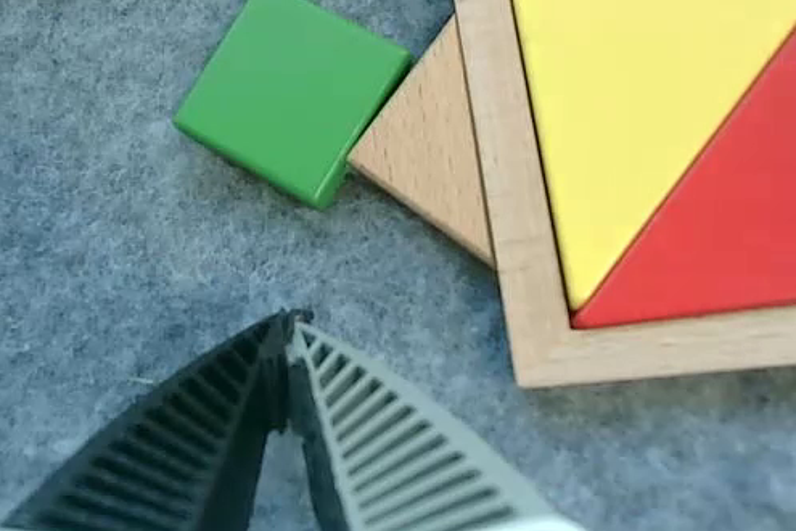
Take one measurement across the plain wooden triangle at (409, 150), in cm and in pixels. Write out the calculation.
Real span ≈ 2.4 cm
Edge pixels: (349, 161), (475, 140)
Span in pixels = √((475 − 349)² + (161 − 140)²) = 128 px
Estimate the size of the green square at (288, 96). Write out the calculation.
Real span ≈ 3.5 cm
Edge pixels: (248, 168), (335, 16)
Span in pixels = √((335 − 248)² + (168 − 16)²) = 175 px
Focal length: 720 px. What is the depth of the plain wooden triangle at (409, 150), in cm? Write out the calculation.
Depth = focal length × real span / span in pixels = 720 × 2.4 / 128 = 13.5 cm
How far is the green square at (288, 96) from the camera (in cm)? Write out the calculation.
Depth = focal length × real span / span in pixels = 720 × 3.5 / 175 = 14.4 cm
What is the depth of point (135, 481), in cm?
9.1
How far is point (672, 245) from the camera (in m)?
0.121
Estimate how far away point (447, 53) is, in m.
0.140
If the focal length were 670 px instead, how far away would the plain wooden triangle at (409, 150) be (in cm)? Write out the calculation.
Depth = focal length × real span / span in pixels = 670 × 2.4 / 128 = 12.6 cm
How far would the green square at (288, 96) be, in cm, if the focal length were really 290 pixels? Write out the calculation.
Depth = focal length × real span / span in pixels = 290 × 3.5 / 175 = 5.8 cm
